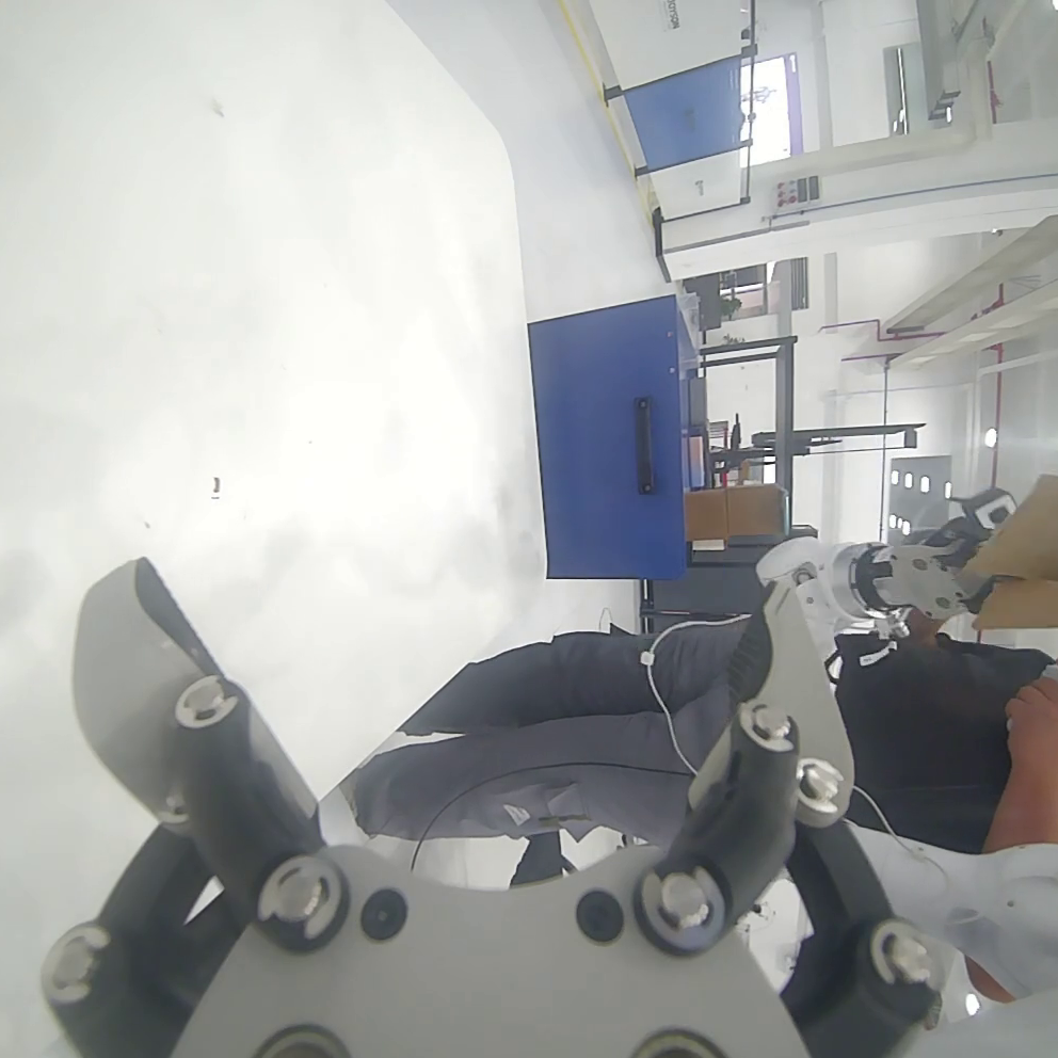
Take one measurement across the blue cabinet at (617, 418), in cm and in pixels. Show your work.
True size ≈ 39.1 cm
Endpoints: (609, 308), (630, 579)
Apparent size = √((630 − 609)² + (579 − 308)²) = 272 px
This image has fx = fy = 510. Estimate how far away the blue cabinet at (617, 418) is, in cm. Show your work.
Depth = focal length × true size ÷ apparent size = 510 × 39.1 ÷ 272 = 73.3 cm
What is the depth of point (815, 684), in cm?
9.4
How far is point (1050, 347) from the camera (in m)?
4.915
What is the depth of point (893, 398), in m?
6.175
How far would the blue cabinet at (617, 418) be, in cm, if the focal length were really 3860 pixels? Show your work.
Depth = focal length × true size ÷ apparent size = 3860 × 39.1 ÷ 272 = 554.9 cm
